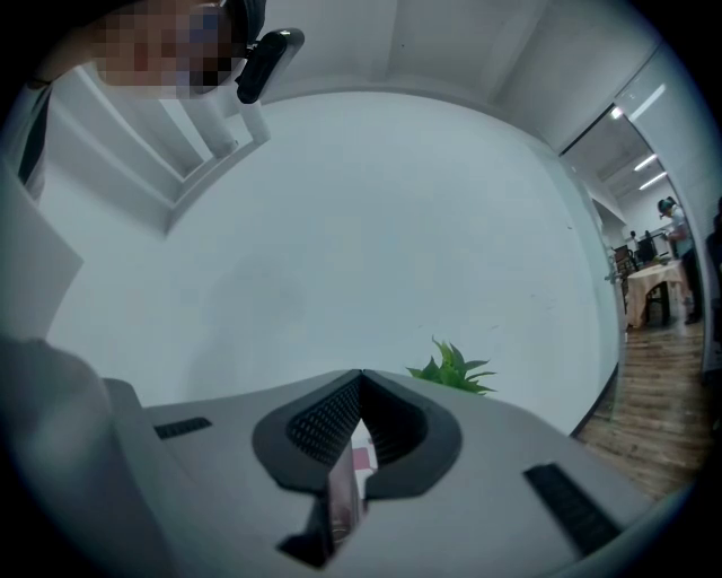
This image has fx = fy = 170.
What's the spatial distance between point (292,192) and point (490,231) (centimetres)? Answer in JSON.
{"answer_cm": 76.0}
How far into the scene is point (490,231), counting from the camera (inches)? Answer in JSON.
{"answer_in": 21.9}
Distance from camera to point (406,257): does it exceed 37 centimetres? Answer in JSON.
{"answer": true}
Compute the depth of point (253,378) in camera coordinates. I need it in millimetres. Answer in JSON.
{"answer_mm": 423}
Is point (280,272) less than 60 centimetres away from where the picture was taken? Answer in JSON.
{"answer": true}
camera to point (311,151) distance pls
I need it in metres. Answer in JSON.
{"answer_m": 0.576}
